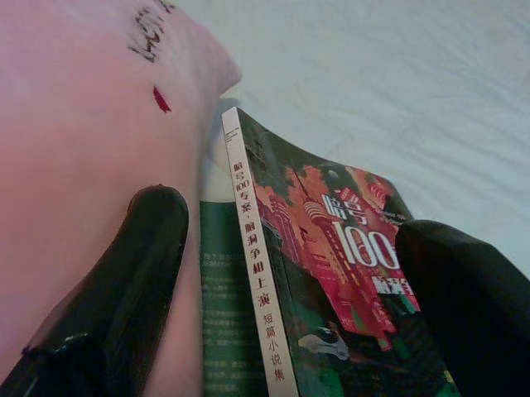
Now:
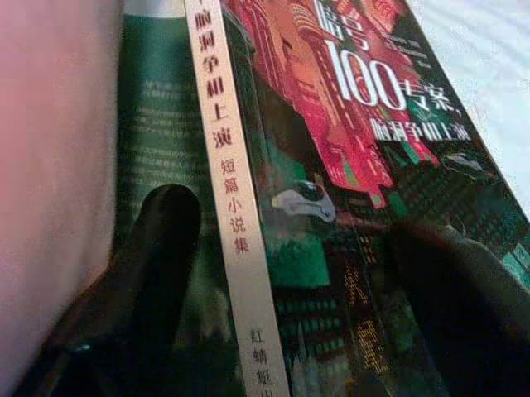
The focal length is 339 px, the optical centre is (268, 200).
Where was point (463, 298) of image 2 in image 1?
on the gripper
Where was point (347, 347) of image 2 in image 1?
out of view
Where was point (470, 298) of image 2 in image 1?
on the gripper
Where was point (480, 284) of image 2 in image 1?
on the gripper
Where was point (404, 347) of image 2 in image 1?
out of view
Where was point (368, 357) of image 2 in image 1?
out of view
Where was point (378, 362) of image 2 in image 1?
out of view
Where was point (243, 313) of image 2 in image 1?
out of view
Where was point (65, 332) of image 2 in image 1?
on the gripper
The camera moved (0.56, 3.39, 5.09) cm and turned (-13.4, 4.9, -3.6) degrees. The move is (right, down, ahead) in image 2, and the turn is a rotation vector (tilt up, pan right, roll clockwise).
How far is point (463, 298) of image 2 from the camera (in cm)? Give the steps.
Same point in image 1: it moves with the camera, so can't triangulate
Depth ≈ 6.6 cm
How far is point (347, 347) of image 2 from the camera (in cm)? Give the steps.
Same point in image 1: out of view, so can't triangulate
Depth ≈ 8.2 cm
